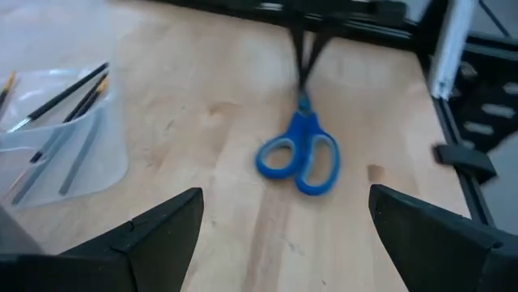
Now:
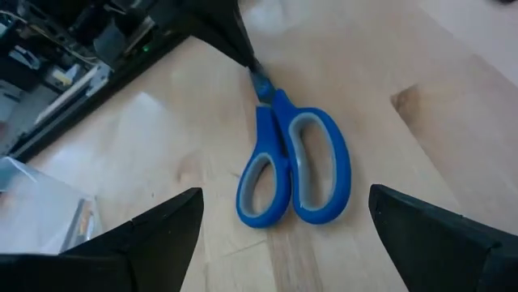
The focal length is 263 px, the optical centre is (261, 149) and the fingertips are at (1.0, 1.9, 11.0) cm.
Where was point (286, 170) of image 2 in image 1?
[300, 158]
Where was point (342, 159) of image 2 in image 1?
[336, 170]
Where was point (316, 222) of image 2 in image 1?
[304, 192]
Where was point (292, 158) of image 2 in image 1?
[308, 154]
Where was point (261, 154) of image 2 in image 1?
[286, 139]
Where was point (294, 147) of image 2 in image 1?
[311, 150]
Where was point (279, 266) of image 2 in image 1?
[265, 203]
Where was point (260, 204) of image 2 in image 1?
[269, 163]
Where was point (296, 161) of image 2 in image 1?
[310, 157]
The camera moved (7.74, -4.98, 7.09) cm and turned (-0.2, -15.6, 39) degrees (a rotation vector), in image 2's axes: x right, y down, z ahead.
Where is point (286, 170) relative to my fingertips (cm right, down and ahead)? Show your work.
Same point in image 1: (300, 158)
Lens distortion: small
With the camera's turn undone = (300, 158) rotated by (0.2, 15.6, -39) degrees = (369, 104)
Shift in x = 369 - 286 = 83 px
Pixels from centre = 369 - 261 = 108 px
Depth = (focal length * move right - pixels from centre * move ahead) / shift = (263 * 7.74 - 108 * 7.09) / 83 = (2035.62 - 765.72) / 83 = 1269.9 / 83 = 15.3 cm
Right of the camera = (x - centre x) * depth / focal length = (286 - 261) * 15.3 / 263 = 1.5 cm
Down from the camera = (y - centre y) * depth / focal length = (170 - 149) * 15.3 / 263 = 1.2 cm
Offset = (right, down, depth) - fingertips = (1.5, 1.2, 15.3) - (1.0, 1.9, 11.0) = (0.5, -0.7, 4.3) cm
Would closing now pinch that exact spot? no
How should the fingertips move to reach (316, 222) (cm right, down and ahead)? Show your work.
Same point in image 1: (304, 192)
Lens distortion: small
With the camera's turn undone = (304, 192) rotated by (0.2, 15.6, -39) degrees = (397, 130)
Shift in y = 130 - 222 = -92 px
Pixels from centre = 130 - 149 = -19 px
Depth = (focal length * move down - pixels from centre * move ahead) / shift = (263 * (-4.98) - (-19) * 7.09) / (-92) = (-1309.74 - (-134.71)) / (-92) = -1175.03 / (-92) = 12.8 cm
Right of the camera = (x - centre x) * depth / focal length = (316 - 261) * 12.8 / 263 = 2.7 cm
Down from the camera = (y - centre y) * depth / focal length = (222 - 149) * 12.8 / 263 = 3.6 cm
Offset = (right, down, depth) - fingertips = (2.7, 3.6, 12.8) - (1.0, 1.9, 11.0) = (1.7, 1.7, 1.8) cm
Would closing now pinch that exact spot? no
